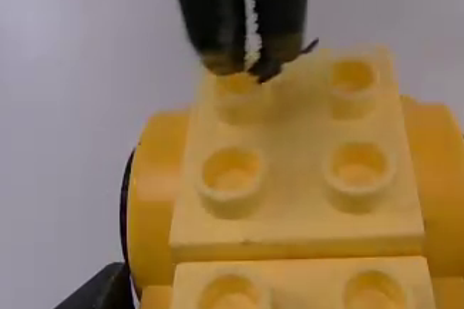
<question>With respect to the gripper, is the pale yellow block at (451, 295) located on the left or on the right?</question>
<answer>Right.</answer>
